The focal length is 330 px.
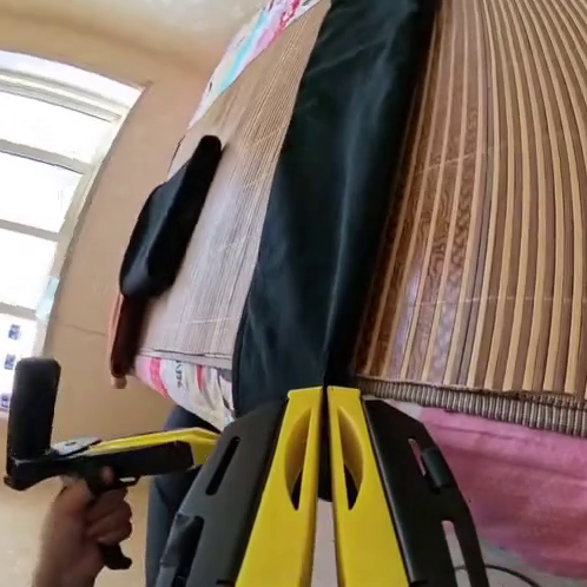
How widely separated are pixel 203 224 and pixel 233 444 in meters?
0.50

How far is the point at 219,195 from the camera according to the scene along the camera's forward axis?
1.721 feet

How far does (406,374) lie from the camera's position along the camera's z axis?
5.87 inches

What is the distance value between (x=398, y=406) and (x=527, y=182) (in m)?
0.13

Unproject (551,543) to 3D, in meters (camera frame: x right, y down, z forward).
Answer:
(0.098, 0.085, 0.073)

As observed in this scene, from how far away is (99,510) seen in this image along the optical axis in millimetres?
202

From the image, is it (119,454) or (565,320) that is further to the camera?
(119,454)

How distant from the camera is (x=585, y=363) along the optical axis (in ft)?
0.28

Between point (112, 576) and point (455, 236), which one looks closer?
point (455, 236)

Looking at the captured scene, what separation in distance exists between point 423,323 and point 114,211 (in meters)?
1.72

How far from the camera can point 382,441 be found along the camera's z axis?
84mm

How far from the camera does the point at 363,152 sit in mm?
221

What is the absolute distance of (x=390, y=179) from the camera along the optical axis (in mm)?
219

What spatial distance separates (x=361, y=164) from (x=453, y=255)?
0.318ft

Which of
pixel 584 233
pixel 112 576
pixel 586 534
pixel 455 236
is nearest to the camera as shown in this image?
pixel 586 534

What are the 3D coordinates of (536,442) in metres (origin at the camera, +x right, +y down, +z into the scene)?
(0.088, 0.047, 0.089)

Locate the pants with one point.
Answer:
(336, 164)

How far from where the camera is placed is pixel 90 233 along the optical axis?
147.2cm

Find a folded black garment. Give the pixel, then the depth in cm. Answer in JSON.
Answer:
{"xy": [164, 218], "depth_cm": 59.1}
